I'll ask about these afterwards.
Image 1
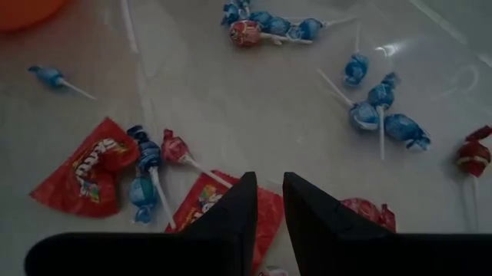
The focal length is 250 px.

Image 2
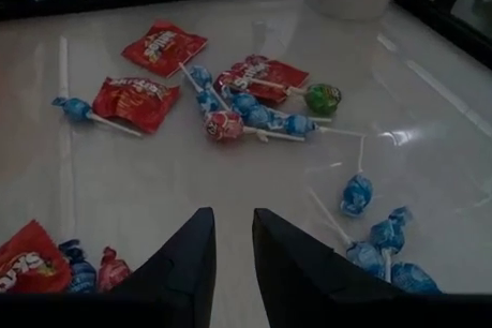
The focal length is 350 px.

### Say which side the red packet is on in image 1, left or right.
Left.

